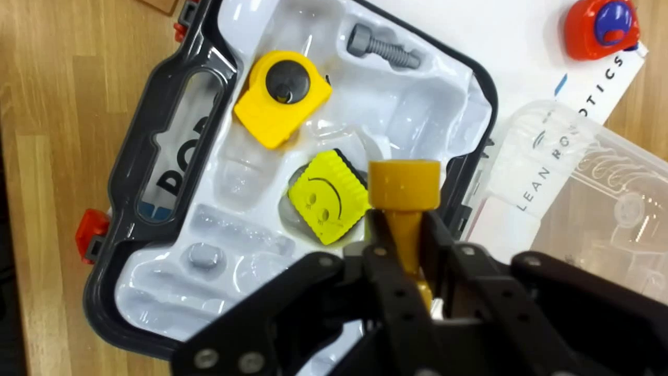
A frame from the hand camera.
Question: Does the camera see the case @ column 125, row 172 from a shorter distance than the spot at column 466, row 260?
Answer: no

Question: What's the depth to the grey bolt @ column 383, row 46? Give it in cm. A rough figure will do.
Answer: 27 cm

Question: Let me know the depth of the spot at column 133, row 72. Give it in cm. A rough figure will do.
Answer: 39 cm

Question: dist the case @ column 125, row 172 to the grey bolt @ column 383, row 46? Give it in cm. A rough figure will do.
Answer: 19 cm

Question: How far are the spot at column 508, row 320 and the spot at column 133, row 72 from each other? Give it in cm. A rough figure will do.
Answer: 41 cm

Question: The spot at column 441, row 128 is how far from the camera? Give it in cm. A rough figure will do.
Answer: 31 cm

